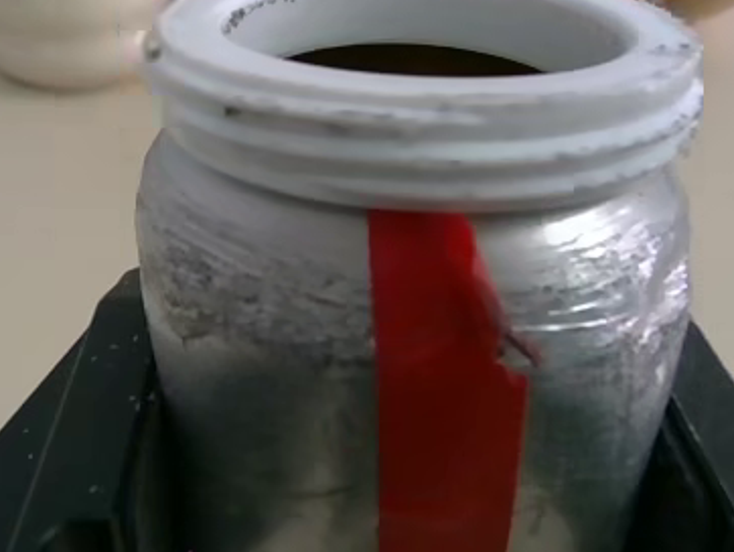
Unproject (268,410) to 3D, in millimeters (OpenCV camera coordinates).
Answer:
(-7, 10, 60)

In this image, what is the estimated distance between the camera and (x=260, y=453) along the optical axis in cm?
6.2

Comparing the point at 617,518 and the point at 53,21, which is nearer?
the point at 617,518

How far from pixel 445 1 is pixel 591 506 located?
4.5 cm

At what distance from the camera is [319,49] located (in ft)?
0.237

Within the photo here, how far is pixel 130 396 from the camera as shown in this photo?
6.6 cm

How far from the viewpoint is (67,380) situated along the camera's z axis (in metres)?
0.068

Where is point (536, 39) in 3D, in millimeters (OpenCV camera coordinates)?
(15, -21, 70)

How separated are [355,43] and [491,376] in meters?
0.035

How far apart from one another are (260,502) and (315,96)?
33 millimetres

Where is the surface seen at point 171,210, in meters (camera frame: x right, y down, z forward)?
(-0.015, -0.005, 0.060)

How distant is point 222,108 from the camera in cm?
5.3

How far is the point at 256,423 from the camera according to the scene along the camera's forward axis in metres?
0.060

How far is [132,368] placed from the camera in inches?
2.72

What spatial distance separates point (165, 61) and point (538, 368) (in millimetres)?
34

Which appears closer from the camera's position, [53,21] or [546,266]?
[546,266]

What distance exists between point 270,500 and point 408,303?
0.068 ft

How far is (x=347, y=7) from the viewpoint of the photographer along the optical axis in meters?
0.071

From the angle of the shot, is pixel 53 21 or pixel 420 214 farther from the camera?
pixel 53 21

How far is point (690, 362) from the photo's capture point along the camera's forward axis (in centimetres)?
7.4
